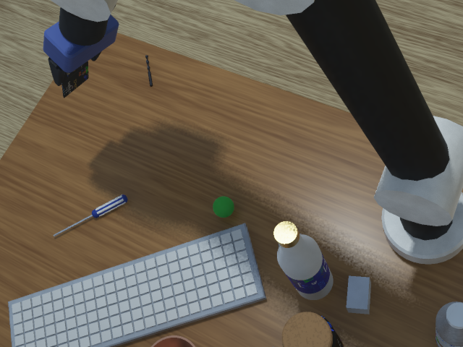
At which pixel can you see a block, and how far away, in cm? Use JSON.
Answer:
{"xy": [359, 295], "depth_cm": 100.1}

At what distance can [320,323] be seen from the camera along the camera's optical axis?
0.897 meters

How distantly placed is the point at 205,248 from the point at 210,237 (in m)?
0.020

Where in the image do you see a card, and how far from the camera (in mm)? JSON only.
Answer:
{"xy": [74, 79], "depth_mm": 1073}

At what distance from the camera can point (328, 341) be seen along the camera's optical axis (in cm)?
88.5

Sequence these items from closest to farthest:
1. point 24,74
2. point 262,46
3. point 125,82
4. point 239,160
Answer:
point 239,160, point 125,82, point 262,46, point 24,74

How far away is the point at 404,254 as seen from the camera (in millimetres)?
1013

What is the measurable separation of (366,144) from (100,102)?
51.6 centimetres

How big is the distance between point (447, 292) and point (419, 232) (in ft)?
0.337

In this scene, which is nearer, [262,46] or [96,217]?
[96,217]

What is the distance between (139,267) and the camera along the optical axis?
1.129 meters

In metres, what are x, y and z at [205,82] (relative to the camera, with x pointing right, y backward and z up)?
(-0.048, -1.267, 0.169)

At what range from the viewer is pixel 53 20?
7.472 feet

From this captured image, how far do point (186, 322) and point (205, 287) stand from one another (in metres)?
0.061

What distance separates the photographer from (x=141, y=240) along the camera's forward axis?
1.168 metres

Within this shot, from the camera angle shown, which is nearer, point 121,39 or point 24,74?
point 121,39

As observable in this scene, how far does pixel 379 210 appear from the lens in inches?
42.48

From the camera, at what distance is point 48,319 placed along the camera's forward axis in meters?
1.134

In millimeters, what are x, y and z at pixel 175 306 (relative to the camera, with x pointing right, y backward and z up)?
(-89, -1085, -212)
